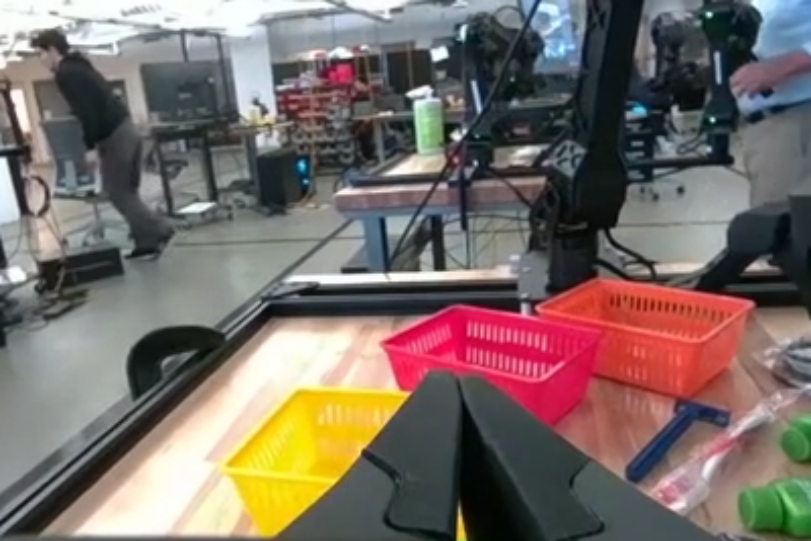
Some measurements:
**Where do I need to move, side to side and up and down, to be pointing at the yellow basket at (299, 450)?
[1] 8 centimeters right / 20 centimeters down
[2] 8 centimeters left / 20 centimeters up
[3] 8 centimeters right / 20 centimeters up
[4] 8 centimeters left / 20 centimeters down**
4

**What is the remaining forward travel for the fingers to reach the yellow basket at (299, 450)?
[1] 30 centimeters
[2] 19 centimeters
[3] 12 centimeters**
1

